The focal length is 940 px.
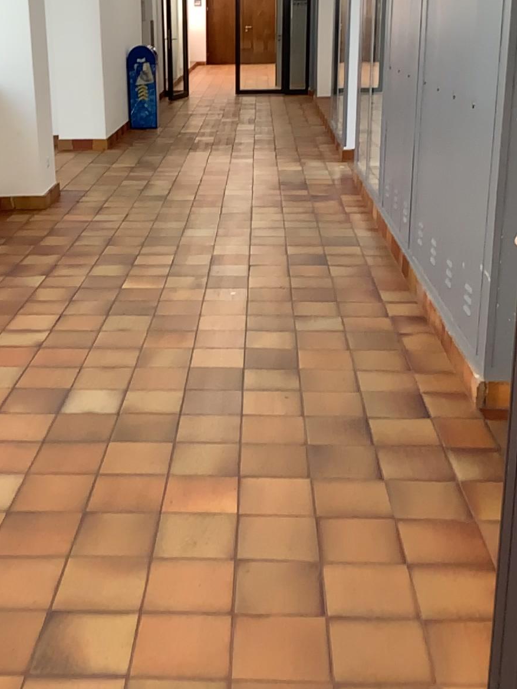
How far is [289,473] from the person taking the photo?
3314 mm

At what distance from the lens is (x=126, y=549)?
2.86 metres

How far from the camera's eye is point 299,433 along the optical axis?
3610 mm

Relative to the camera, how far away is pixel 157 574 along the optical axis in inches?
108

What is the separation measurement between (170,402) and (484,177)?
1.55m

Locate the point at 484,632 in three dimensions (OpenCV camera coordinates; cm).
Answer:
(57, 73, 250)

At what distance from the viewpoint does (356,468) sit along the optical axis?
335 cm

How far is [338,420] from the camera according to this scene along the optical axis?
373 cm

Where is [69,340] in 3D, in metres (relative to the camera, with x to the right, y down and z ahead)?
(-0.91, -0.02, 4.50)

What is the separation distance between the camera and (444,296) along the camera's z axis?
14.9 ft

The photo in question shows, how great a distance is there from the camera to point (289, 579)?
2722 mm

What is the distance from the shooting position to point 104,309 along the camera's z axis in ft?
16.1

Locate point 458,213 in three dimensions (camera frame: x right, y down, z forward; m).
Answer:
(0.88, -0.58, 4.15)
